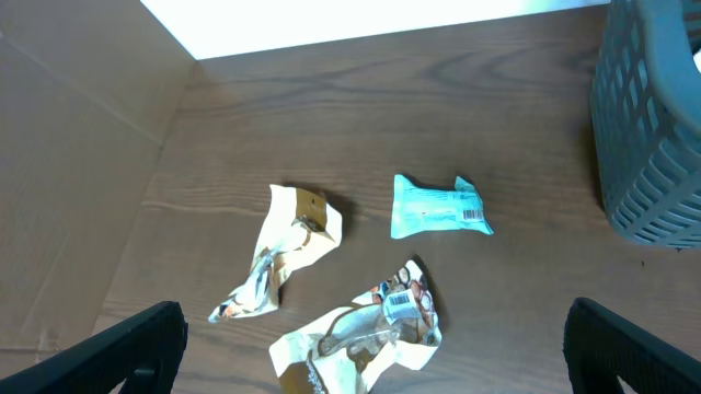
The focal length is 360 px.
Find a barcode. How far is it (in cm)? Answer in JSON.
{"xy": [473, 213], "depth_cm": 42.7}
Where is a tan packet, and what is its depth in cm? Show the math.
Pixel: (300, 231)
Edge pixels: (258, 314), (314, 194)
Apparent size = sqrt((314 - 258)^2 + (314 - 194)^2) = 132 px
Physical size: about 17.8 cm
Distance from the camera = focal length * physical size / apparent size = 360 * 17.8 / 132 = 48.5 cm
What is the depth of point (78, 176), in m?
0.564
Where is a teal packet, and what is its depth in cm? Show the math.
Pixel: (429, 209)
Edge pixels: (393, 206), (482, 206)
Apparent size = 482 - 393 = 89 px
Physical size: about 11.0 cm
Distance from the camera = focal length * physical size / apparent size = 360 * 11.0 / 89 = 44.5 cm
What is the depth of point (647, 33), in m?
0.198
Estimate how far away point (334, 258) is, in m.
0.499
